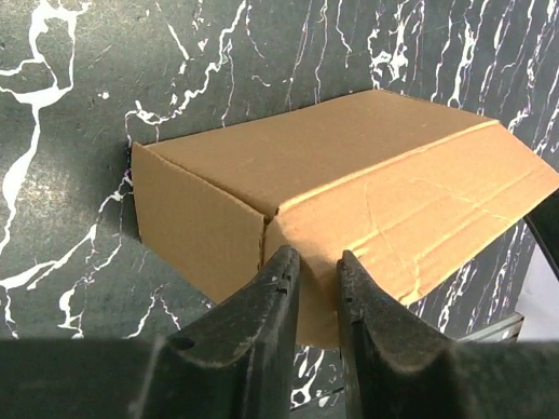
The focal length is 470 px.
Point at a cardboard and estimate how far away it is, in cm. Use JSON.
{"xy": [382, 175], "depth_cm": 19.0}
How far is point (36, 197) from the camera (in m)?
0.185
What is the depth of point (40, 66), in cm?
17.3
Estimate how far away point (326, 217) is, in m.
0.161
